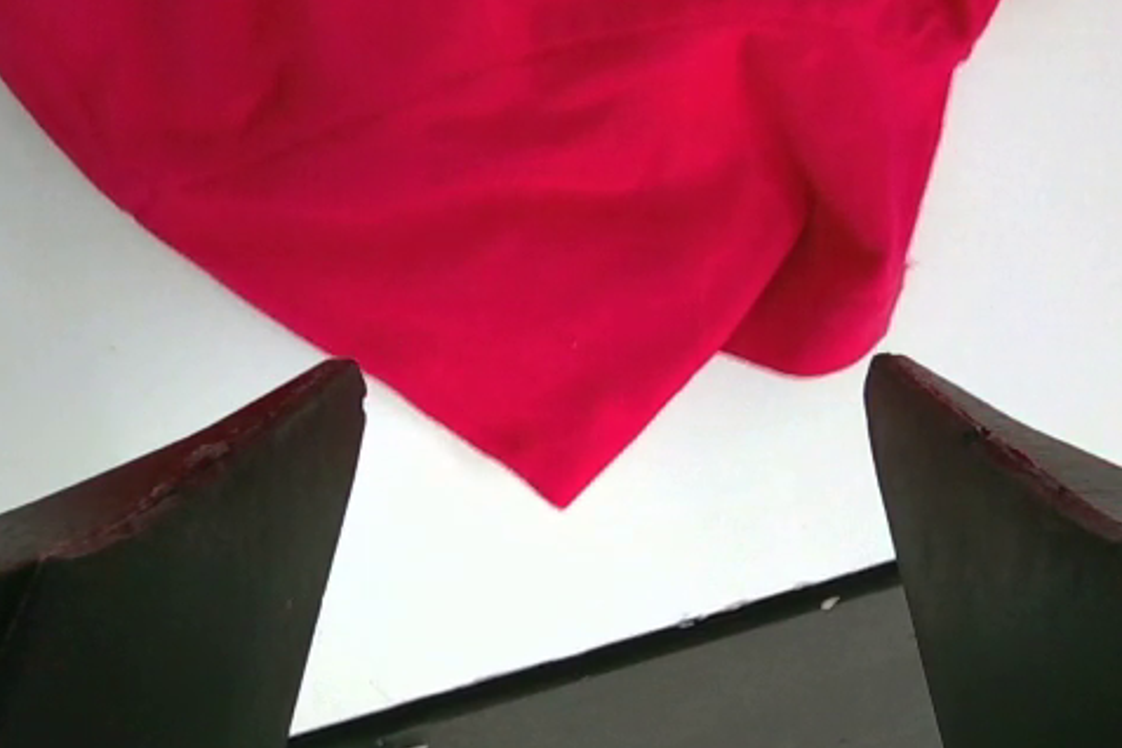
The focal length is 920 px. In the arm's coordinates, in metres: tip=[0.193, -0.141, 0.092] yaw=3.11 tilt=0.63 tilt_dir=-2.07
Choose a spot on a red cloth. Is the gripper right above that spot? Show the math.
Red cloth: at (523, 36)
Spot straight below the gripper: (515, 249)
Offset right in the image ~ 0.003 m
Offset up in the image ~ 0.048 m
Image right, in the arm's axes = (cos(yaw), sin(yaw)) = (cos(3.11), sin(3.11)) = (-1.000, 0.032)
Image up, in the arm's axes = (-sin(yaw), cos(yaw)) = (-0.032, -1.000)
Move = offset right * image right + offset up * image up = 0.003 * (-1.000, 0.032) + 0.048 * (-0.032, -1.000) = (-0.005, -0.048) m
New position = tip + move = (0.193, -0.141) + (-0.005, -0.048) = (0.188, -0.189) m
Distance to move = sqrt((-0.005)**2 + (-0.048)**2) = 0.048 m
Lined up (within 0.02 m)? 0.048 >= 0.02, so no
